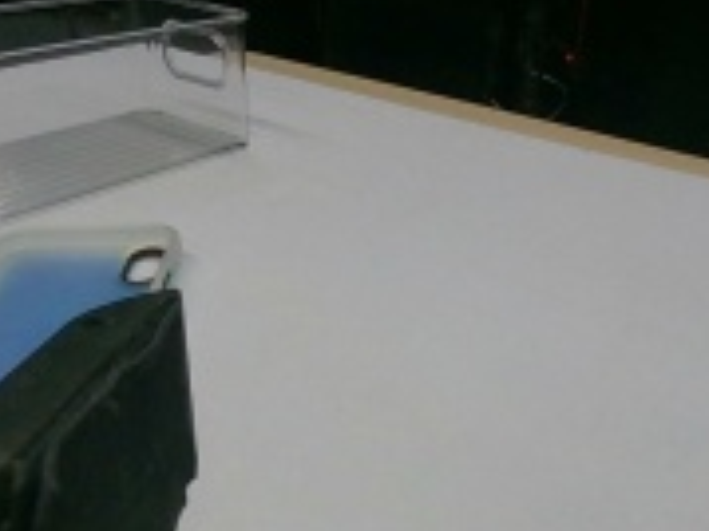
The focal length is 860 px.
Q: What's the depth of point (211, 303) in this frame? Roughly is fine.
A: The depth is 0.33 m.
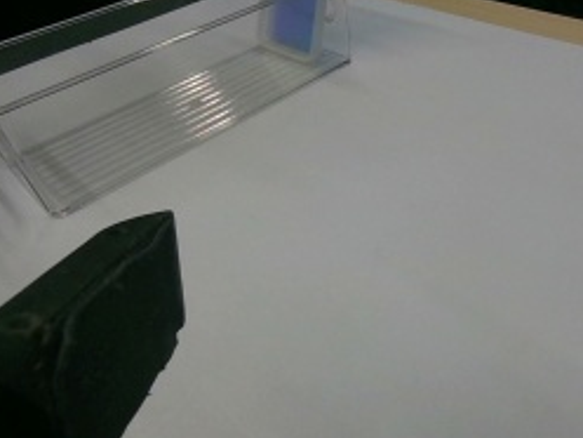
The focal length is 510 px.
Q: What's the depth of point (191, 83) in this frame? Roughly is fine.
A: The depth is 0.35 m.
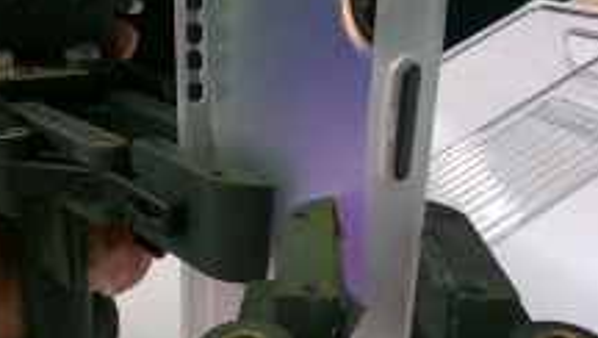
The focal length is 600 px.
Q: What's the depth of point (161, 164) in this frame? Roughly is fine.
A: The depth is 0.15 m.
